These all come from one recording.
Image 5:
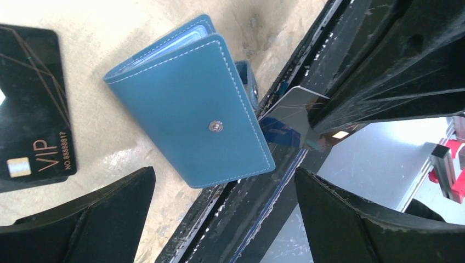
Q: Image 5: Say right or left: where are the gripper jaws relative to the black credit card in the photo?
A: right
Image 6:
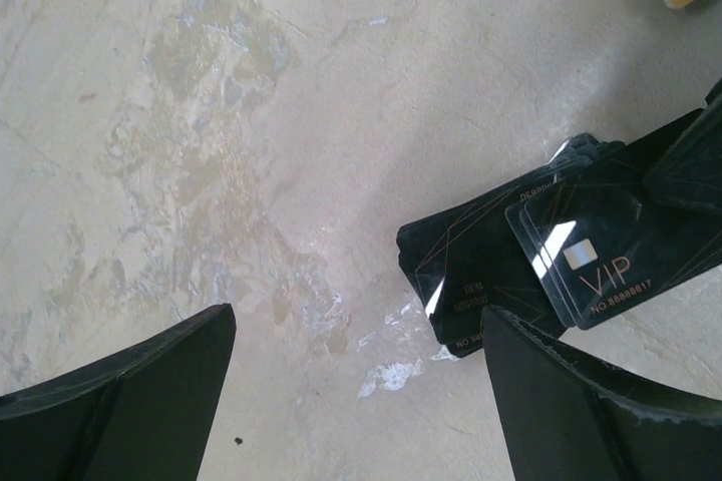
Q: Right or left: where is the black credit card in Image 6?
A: right
